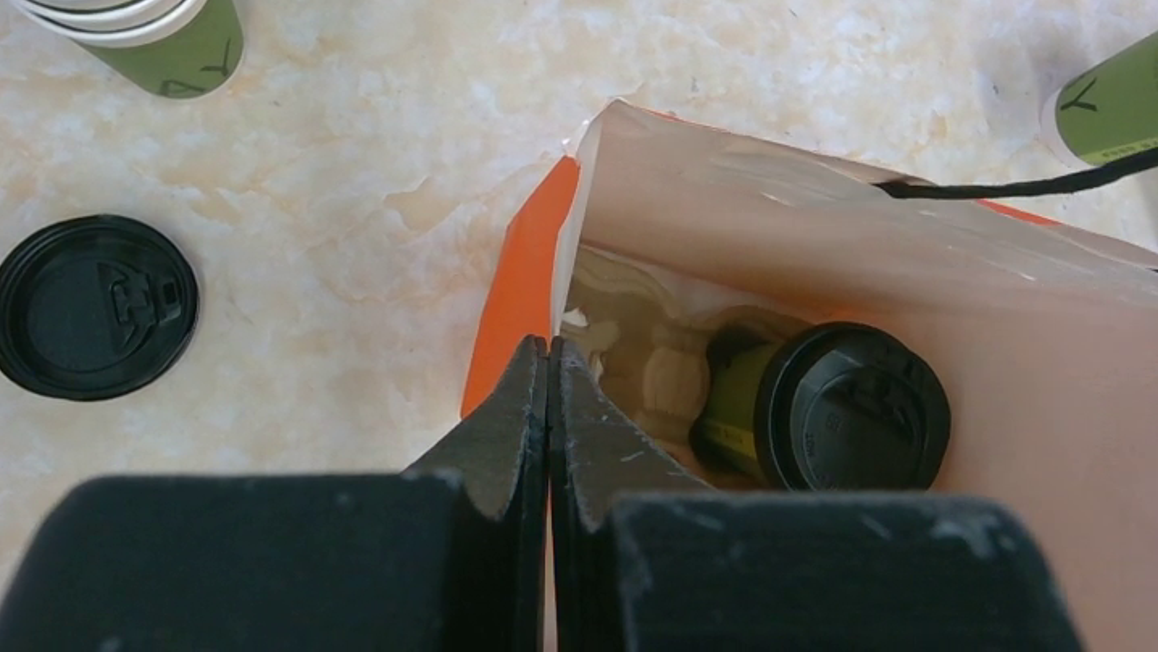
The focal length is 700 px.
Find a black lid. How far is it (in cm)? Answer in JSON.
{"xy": [89, 309], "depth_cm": 35.0}
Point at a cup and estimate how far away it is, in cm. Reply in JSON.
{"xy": [1144, 99], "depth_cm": 40.9}
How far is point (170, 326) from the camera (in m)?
0.358
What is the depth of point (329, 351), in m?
0.385
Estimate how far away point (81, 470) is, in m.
0.355
